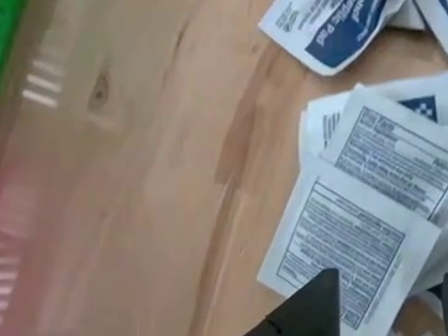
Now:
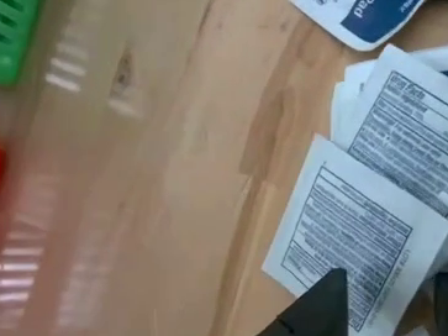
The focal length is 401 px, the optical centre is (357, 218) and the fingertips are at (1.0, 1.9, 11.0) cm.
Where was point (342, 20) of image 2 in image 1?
[306, 46]
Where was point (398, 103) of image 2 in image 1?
[371, 134]
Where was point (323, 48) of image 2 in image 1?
[289, 71]
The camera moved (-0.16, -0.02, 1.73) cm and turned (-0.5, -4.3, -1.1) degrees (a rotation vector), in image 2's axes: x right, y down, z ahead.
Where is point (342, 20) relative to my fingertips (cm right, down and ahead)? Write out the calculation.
Same point in image 1: (306, 46)
Lens distortion: small
Without the rotation = (306, 46) rotated by (0.5, 4.3, 1.1) degrees = (340, 42)
Disparity in y = 42 - 20 = 22 px
Pixels from centre = 42 - 218 = -176 px
Depth = (focal length * move down - pixels from centre * move ahead) / disparity = (401 * (-0.02) - (-176) * 1.73) / 22 = (-8.02 - (-304.48)) / 22 = 296.46 / 22 = 13.5 cm
Right of the camera = (x - centre x) * depth / focal length = (342 - 357) * 13.5 / 401 = -0.5 cm
Down from the camera = (y - centre y) * depth / focal length = (20 - 218) * 13.5 / 401 = -6.7 cm
From the fingertips = (right, down, depth) - fingertips = (-0.5, -6.7, 13.5) - (1.0, 1.9, 11.0) = (-1.5, -8.6, 2.5) cm
Is that point where the fingertips would close? no
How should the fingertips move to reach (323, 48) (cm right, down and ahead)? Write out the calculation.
Same point in image 1: (289, 71)
Lens distortion: small
Without the rotation = (289, 71) rotated by (0.5, 4.3, 1.1) degrees = (322, 67)
Disparity in y = 67 - 48 = 19 px
Pixels from centre = 67 - 218 = -151 px
Depth = (focal length * move down - pixels from centre * move ahead) / disparity = (401 * (-0.02) - (-151) * 1.73) / 19 = (-8.02 - (-261.23)) / 19 = 253.21 / 19 = 13.3 cm
Right of the camera = (x - centre x) * depth / focal length = (323 - 357) * 13.3 / 401 = -1.1 cm
Down from the camera = (y - centre y) * depth / focal length = (48 - 218) * 13.3 / 401 = -5.6 cm
From the fingertips = (right, down, depth) - fingertips = (-1.1, -5.6, 13.3) - (1.0, 1.9, 11.0) = (-2.1, -7.5, 2.3) cm
Is that point where the fingertips would close? no
